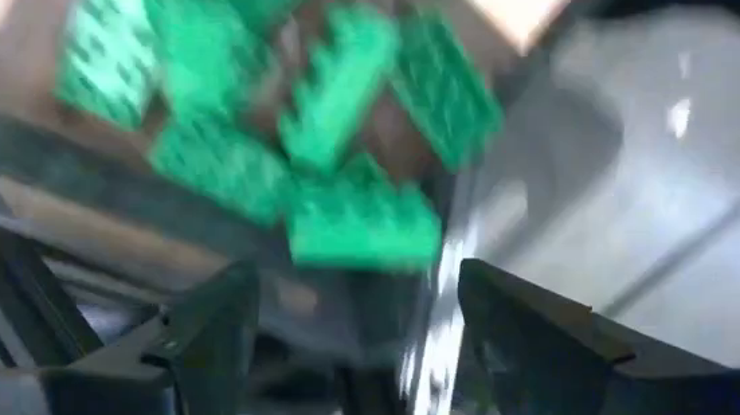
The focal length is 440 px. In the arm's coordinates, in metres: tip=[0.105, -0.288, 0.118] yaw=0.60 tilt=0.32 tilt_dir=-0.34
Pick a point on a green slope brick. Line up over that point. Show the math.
Green slope brick: at (215, 160)
Where the gripper would land: (294, 118)
Offset right in the image ≈ -0.037 m
Offset up in the image ≈ -0.016 m
Image right, in the arm's axes = (cos(yaw), sin(yaw)) = (cos(0.60), sin(0.60)) = (0.825, 0.565)
Image up, in the arm's axes = (-sin(yaw), cos(yaw)) = (-0.565, 0.825)
Move = offset right × image right + offset up × image up = -0.037 × (0.825, 0.565) + (-0.016) × (-0.565, 0.825) = (-0.021, -0.034) m
Target = tip + move = (0.105, -0.288) + (-0.021, -0.034) = (0.084, -0.322) m
Distance to move = √((-0.021)² + (-0.034)²) = 0.040 m
Lined up before moving (within 0.02 m)? 0.040 ≥ 0.02, so no
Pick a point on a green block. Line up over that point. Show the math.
Green block: at (449, 101)
Where the gripper would land: (294, 118)
Offset right in the image ≈ 0.070 m
Offset up in the image ≈ 0.005 m
Image right, in the arm's axes = (cos(yaw), sin(yaw)) = (cos(0.60), sin(0.60)) = (0.825, 0.565)
Image up, in the arm's axes = (-sin(yaw), cos(yaw)) = (-0.565, 0.825)
Move = offset right × image right + offset up × image up = 0.070 × (0.825, 0.565) + 0.005 × (-0.565, 0.825) = (0.055, 0.044) m
Target = tip + move = (0.105, -0.288) + (0.055, 0.044) = (0.160, -0.244) m
Distance to move = √(0.055² + 0.044²) = 0.070 m
Lined up before moving (within 0.02 m)? 0.070 ≥ 0.02, so no
